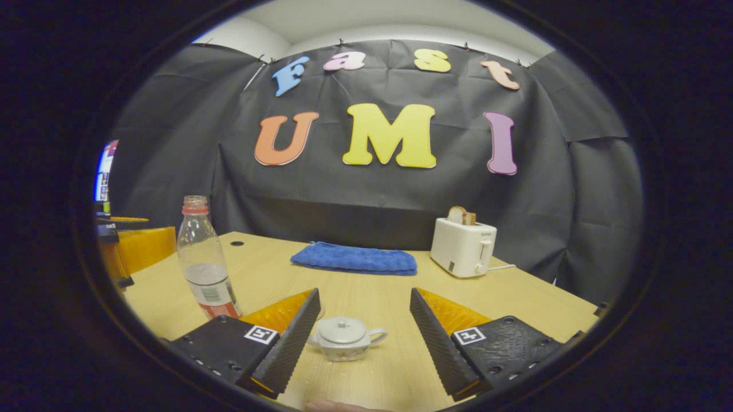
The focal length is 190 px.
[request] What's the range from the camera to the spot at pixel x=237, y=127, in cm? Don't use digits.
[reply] seventy-two centimetres
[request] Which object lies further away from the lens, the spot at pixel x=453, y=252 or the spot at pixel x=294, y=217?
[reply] the spot at pixel x=294, y=217
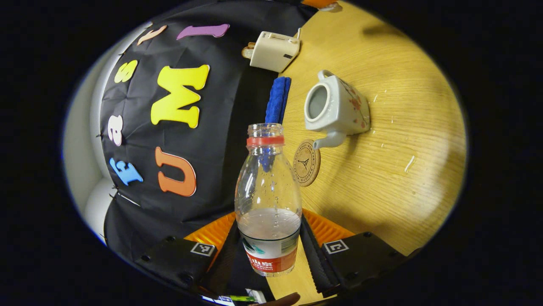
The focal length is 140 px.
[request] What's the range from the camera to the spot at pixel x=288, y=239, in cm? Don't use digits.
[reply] nine centimetres
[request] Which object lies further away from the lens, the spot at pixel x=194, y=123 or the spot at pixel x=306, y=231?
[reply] the spot at pixel x=194, y=123
